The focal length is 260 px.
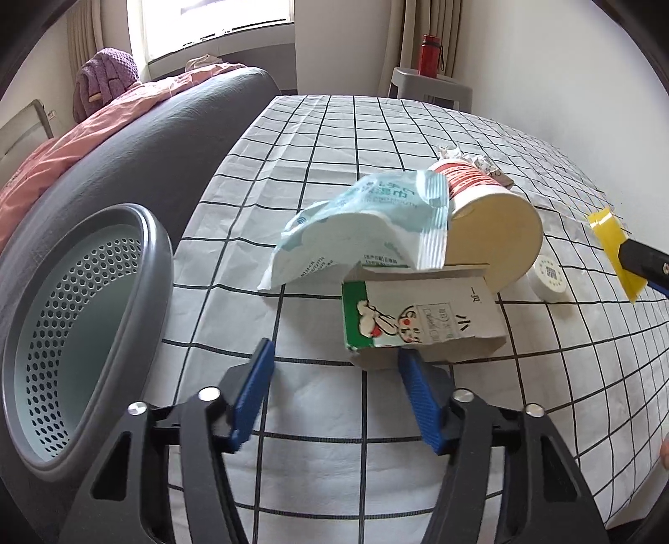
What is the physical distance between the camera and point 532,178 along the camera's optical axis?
0.835 feet

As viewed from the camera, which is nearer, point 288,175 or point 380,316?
point 380,316

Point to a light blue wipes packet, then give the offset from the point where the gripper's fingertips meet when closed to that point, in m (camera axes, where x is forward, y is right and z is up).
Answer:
(364, 226), offset (-0.023, 0.012, 0.060)

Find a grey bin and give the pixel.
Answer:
(84,327)

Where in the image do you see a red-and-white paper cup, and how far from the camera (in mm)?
[481, 209], 102 mm

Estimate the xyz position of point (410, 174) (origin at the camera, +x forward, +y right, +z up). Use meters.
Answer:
(0.130, 0.042, 0.062)

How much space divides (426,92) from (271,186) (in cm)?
84.0

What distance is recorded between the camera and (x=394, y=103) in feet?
1.286

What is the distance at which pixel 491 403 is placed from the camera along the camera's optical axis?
0.354ft

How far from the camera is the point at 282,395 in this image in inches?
4.45

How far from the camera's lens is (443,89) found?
65.2cm

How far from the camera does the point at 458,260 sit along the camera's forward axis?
0.123m

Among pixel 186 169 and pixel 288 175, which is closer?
pixel 288 175

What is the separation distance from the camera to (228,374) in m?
0.087

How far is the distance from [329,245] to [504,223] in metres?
0.089

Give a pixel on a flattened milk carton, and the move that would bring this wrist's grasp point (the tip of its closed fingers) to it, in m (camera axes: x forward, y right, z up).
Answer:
[418,318], offset (-0.022, 0.037, 0.020)

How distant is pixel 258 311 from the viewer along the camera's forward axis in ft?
0.455

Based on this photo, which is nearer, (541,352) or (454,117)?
(541,352)

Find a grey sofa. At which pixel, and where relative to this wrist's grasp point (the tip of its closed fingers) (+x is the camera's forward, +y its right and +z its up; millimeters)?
[176, 138], offset (271, -337, 345)

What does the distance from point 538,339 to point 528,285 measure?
0.148 ft

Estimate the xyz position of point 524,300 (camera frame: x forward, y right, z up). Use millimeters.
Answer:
(145, 132, -11)

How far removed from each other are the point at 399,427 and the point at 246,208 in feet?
0.592

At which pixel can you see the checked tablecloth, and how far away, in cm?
(318, 419), 10.7 cm
